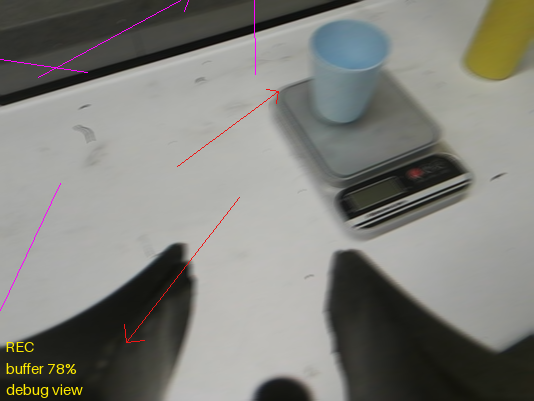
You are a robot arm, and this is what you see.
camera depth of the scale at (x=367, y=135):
44 cm
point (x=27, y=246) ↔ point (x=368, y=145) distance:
36 cm
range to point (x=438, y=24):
61 cm
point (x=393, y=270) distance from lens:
39 cm
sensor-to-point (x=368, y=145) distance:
43 cm
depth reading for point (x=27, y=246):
40 cm
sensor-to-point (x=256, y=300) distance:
37 cm
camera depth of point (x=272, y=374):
34 cm
